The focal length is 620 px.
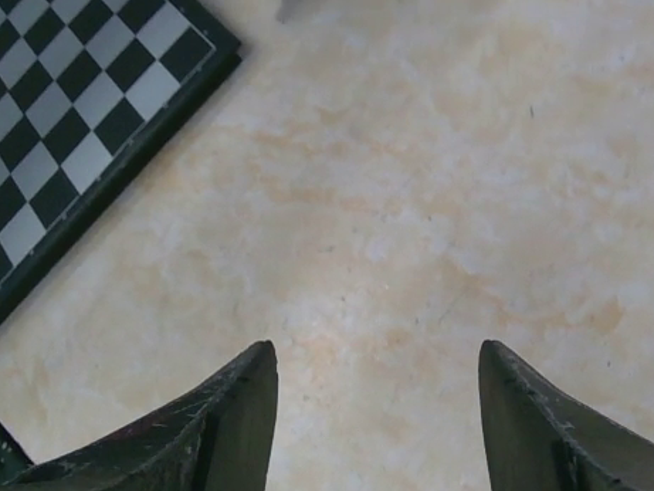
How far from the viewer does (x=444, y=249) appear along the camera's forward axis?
0.344 m

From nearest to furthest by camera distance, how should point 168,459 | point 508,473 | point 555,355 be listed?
1. point 168,459
2. point 508,473
3. point 555,355

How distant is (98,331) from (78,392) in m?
0.043

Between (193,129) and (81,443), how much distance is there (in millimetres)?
228

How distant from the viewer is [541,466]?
85 millimetres

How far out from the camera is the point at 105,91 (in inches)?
18.87

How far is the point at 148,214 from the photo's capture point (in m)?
0.453

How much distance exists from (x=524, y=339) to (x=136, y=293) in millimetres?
265

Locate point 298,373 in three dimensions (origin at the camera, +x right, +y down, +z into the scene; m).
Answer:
(-0.016, 0.075, 0.362)

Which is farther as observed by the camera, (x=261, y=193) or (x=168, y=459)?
(x=261, y=193)

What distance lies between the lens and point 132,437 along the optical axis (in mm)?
90

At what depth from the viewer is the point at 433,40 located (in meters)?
0.391

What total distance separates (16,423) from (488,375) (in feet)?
1.372

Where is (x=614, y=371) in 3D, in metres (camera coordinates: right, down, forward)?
(0.141, 0.061, 0.284)

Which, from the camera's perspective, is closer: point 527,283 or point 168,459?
point 168,459

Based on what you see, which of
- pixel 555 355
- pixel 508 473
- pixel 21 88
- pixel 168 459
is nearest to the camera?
pixel 168 459

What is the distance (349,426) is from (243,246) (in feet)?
0.454

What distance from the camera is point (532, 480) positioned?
0.297ft

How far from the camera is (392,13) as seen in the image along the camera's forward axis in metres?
0.411

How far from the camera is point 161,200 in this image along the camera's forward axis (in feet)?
1.481

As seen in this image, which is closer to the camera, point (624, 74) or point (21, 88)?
point (624, 74)

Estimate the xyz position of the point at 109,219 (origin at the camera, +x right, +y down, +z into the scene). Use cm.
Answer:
(-15.6, -1.9, 46.8)

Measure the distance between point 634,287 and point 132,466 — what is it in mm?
279
